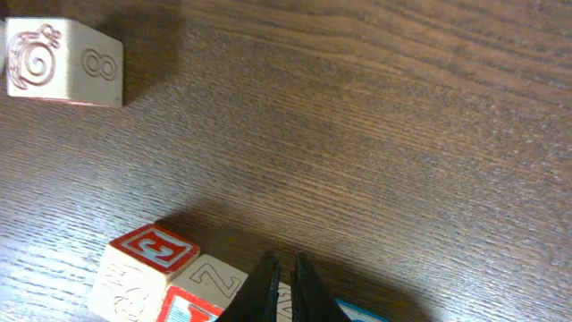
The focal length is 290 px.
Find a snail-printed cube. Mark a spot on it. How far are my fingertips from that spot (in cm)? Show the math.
Where the fingertips would meet: at (282, 266), depth ≈ 9.5 cm
Snail-printed cube: at (64, 65), depth ≈ 11.1 cm
Ahead = object depth - fingertip depth = 11.1 - 9.5 = 1.6 cm
Right of the fingertips ≈ -8.4 cm
Down from the fingertips ≈ -7.1 cm
Straight-line distance = √(ahead² + right² + down²) = √(1.6² + (-8.4)² + (-7.1)²) = 11.1 cm
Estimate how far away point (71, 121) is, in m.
0.15
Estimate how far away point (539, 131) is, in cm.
11.2
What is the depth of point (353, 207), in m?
0.13
